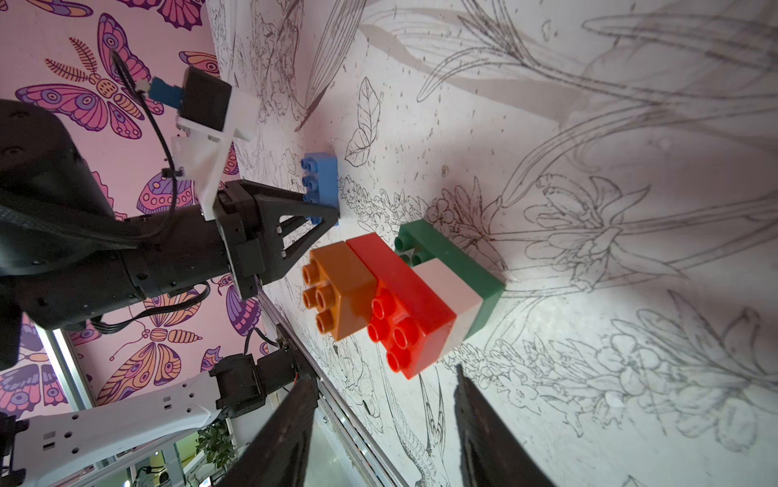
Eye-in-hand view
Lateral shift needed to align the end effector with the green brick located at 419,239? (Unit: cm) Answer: 2.1 cm to the right
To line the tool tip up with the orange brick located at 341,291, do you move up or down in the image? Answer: up
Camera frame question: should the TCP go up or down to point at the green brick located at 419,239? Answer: up
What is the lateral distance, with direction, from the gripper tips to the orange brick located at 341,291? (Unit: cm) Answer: 1.8 cm to the left
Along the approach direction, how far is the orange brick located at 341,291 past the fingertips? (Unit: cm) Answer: about 3.3 cm
